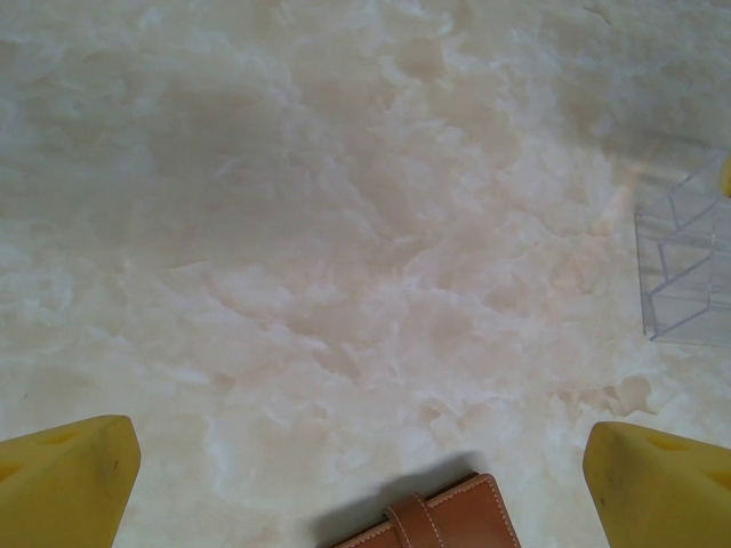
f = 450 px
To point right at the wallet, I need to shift 6 centimetres right and 15 centimetres down.
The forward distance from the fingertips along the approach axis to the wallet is 9 centimetres.
